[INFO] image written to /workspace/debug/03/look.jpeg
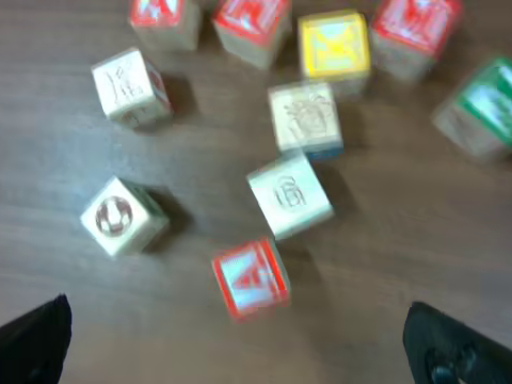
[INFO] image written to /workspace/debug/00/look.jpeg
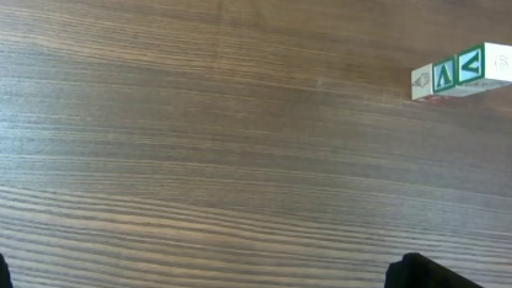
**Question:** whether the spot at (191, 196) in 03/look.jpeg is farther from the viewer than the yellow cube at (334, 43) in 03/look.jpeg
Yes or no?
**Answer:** yes

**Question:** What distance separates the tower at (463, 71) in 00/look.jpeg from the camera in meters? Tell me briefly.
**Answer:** Depth: 0.356 meters.

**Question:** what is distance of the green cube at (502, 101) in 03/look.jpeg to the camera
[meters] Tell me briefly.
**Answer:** Roughly 0.162 meters from the viewpoint.

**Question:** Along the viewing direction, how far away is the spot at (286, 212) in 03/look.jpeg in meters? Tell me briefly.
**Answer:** Depth: 0.169 meters.

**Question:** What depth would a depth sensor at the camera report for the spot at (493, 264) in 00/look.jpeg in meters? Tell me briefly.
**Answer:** 0.425 meters, roughly.

